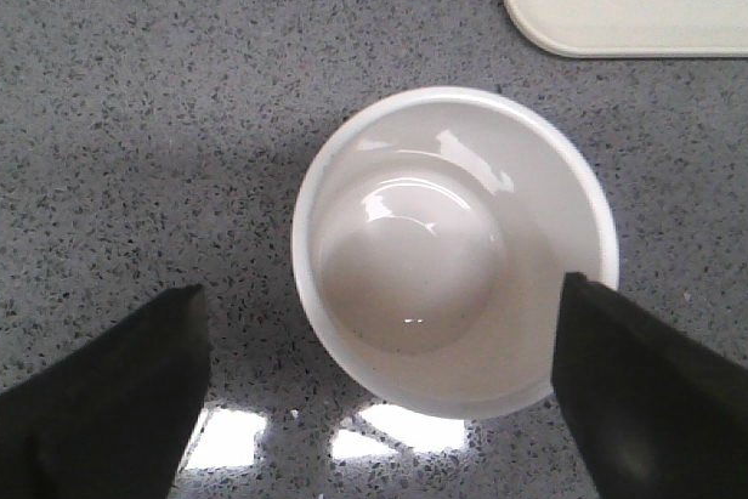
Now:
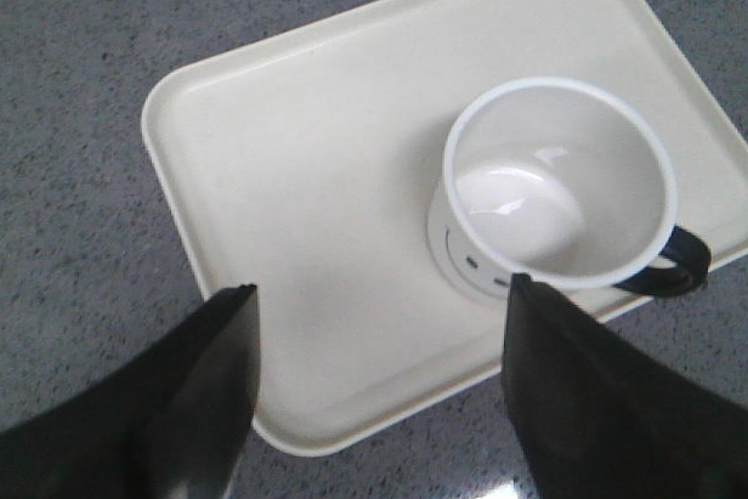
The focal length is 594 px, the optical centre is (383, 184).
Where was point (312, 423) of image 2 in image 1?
[557, 28]
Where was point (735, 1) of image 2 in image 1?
out of view
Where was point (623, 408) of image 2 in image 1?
on the gripper
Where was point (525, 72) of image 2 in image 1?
out of view
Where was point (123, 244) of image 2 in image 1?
out of view
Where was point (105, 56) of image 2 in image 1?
out of view
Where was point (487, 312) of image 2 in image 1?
[747, 8]
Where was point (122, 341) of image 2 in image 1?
out of view
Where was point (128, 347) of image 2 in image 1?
out of view
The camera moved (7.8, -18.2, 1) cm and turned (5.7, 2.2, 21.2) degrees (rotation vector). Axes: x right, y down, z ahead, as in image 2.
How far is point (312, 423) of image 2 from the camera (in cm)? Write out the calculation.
In image 1: (557, 28)
Lens distortion: small
With the camera's turn undone = (557, 28) rotated by (-5.7, -2.2, -21.2) degrees = (474, 43)
Parallax in y = 43 - 423 = -380 px
Pixels from centre = 43 - 184 = -141 px
Depth = (focal length * move down - pixels from centre * move ahead) / parallax = (594 * (-18.2) - (-141) * 1) / (-380) = (-10810.8 - (-141)) / (-380) = -10669.8 / (-380) = 28.1 cm
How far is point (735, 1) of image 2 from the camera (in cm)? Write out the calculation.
In image 1: out of view, so can't triangulate
Depth ~ 38.6 cm
